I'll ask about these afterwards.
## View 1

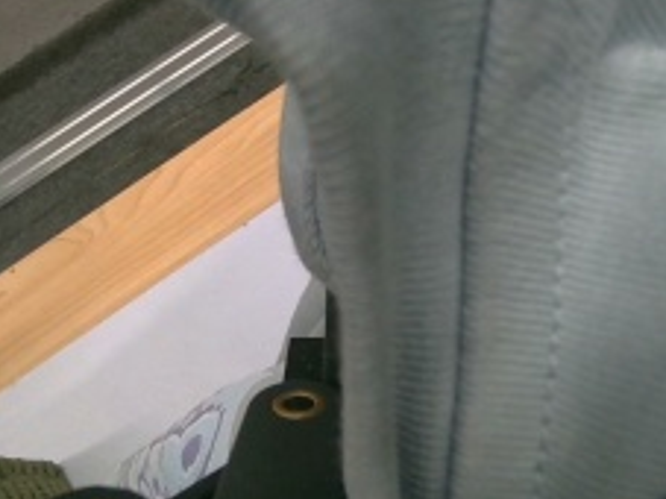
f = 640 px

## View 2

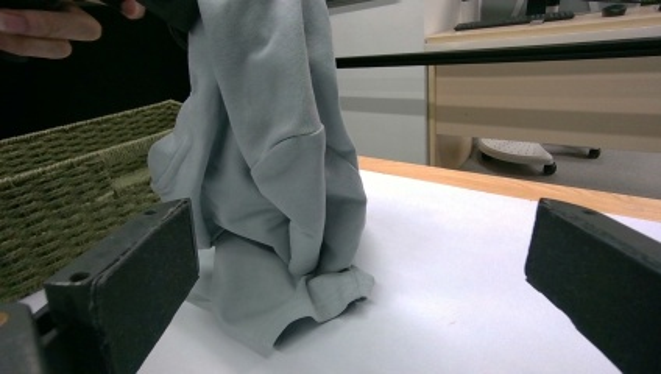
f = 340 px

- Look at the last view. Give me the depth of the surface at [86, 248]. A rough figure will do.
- about 39 centimetres
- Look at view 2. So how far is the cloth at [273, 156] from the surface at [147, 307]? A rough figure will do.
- about 16 centimetres
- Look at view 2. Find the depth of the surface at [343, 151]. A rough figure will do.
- about 27 centimetres
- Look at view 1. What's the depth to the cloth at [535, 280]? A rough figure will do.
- about 6 centimetres
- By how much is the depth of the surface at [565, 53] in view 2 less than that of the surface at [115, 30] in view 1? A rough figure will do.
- 44 centimetres
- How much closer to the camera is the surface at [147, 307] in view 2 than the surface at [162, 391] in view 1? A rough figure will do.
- 36 centimetres
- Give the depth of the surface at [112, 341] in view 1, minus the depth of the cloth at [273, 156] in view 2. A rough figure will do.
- 23 centimetres
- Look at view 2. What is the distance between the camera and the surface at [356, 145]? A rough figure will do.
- about 176 centimetres
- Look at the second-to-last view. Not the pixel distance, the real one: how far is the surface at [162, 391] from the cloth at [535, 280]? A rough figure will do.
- about 41 centimetres
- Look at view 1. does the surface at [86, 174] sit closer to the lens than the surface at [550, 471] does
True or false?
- false
